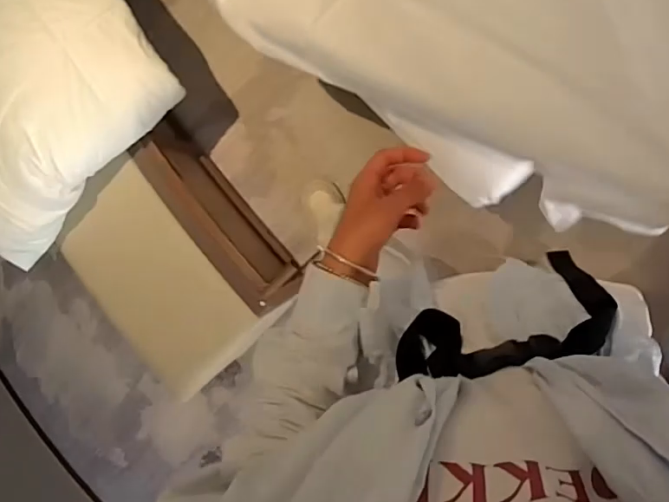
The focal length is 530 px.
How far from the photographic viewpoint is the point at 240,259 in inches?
44.95

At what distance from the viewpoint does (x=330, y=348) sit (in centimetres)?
43.9

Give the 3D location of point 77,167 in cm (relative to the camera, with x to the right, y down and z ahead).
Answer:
(-54.9, -14.6, 101.2)

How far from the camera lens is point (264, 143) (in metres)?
1.436

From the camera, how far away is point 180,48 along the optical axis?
1460 millimetres

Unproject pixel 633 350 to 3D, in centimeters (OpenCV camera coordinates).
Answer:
(27.6, 10.4, 44.4)

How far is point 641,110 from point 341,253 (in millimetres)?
293

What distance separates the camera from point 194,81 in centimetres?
145.9

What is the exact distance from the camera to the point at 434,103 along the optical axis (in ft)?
1.886

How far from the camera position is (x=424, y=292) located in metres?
0.608

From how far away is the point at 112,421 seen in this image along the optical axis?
62.84 inches

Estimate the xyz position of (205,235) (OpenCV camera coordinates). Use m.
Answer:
(-0.287, -0.027, 1.147)

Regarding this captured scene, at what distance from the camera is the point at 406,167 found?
19.65 inches
